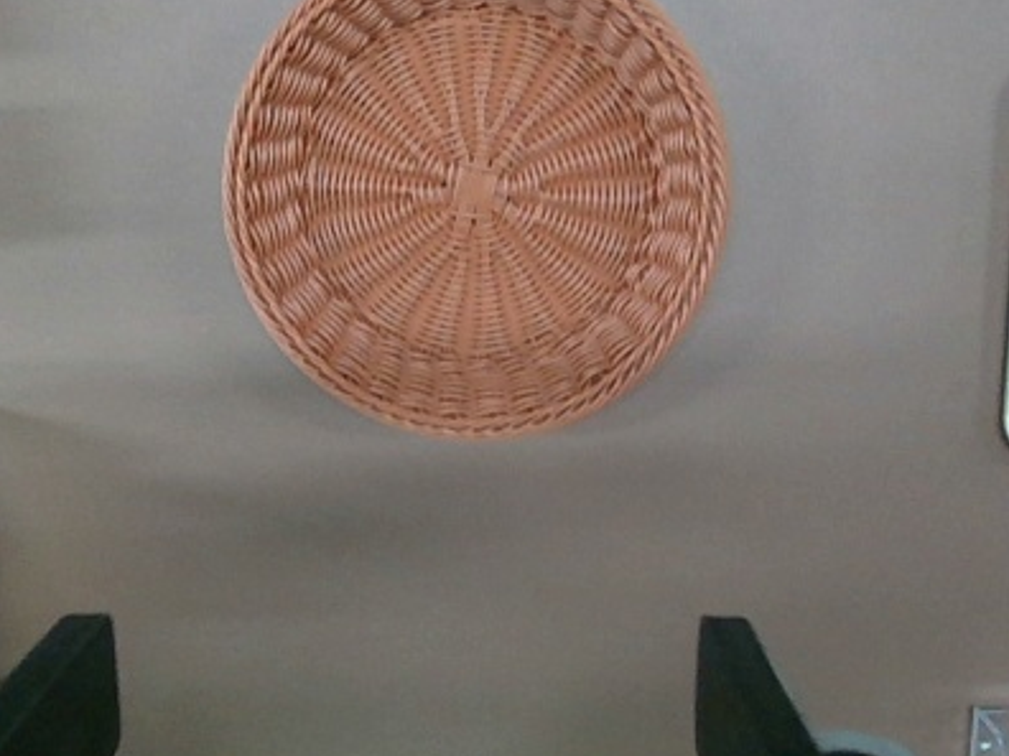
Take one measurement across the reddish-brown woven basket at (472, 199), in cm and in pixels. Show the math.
True span ≈ 29.0 cm
Edges: (225, 184), (724, 184)
Apparent span = 724 − 225 = 499 px
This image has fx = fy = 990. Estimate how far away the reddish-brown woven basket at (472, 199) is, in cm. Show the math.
Distance from the camera = focal length × true span ÷ apparent span = 990 × 29.0 ÷ 499 = 57.5 cm
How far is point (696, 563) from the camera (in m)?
0.67
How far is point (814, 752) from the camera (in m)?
0.11
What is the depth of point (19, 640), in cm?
69.0
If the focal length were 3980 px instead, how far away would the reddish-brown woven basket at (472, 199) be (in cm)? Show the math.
Distance from the camera = focal length × true span ÷ apparent span = 3980 × 29.0 ÷ 499 = 231.3 cm
